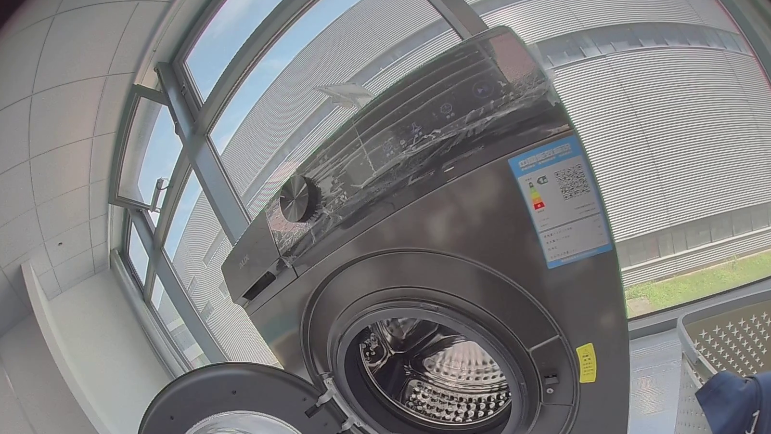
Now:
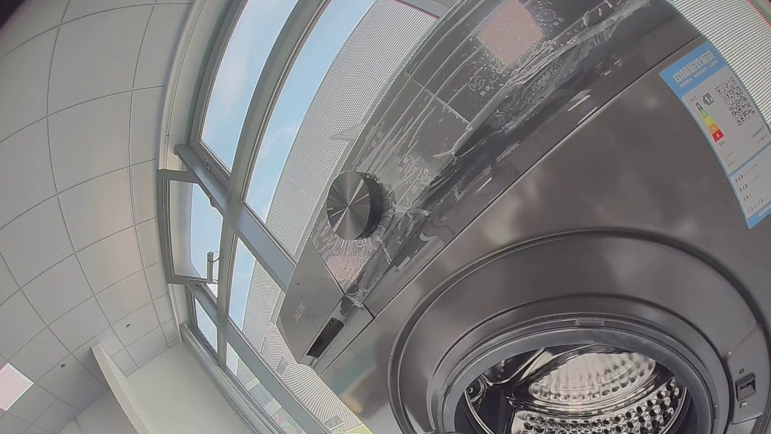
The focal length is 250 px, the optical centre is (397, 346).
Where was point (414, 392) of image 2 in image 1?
[320, 339]
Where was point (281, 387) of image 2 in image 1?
[205, 331]
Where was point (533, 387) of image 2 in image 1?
[426, 362]
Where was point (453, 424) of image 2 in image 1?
[343, 366]
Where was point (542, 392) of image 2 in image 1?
[432, 367]
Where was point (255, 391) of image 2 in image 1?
[178, 332]
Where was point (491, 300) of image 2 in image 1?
[373, 281]
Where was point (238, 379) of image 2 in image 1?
[161, 317]
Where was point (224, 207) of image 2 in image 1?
[187, 136]
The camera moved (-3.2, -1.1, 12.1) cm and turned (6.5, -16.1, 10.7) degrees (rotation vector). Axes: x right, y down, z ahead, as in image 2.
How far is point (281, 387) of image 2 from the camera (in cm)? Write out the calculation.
In image 1: (205, 331)
Lens distortion: too large to triangulate
Estimated depth ~ 246.5 cm
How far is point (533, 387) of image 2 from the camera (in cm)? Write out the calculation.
In image 1: (426, 362)
Lens distortion: too large to triangulate
Estimated depth ~ 55.4 cm
